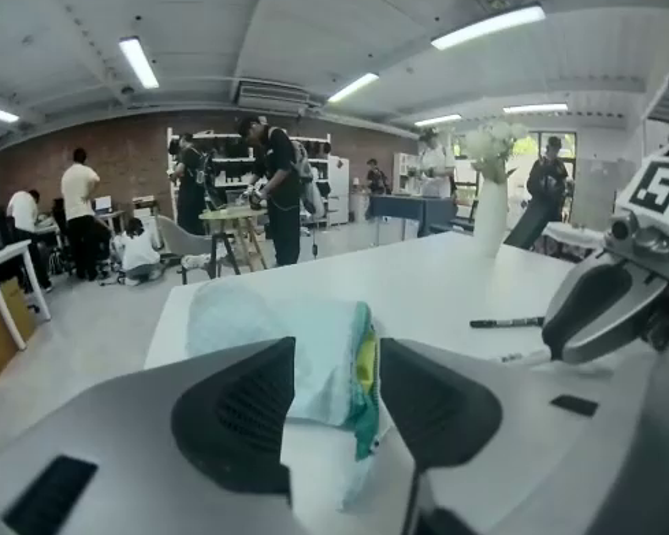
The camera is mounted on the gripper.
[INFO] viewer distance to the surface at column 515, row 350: 17.2 cm
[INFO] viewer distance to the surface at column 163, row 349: 19.0 cm
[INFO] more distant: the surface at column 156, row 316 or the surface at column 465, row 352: the surface at column 156, row 316
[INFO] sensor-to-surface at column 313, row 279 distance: 35.7 cm
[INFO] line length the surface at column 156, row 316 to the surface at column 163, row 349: 176.8 cm
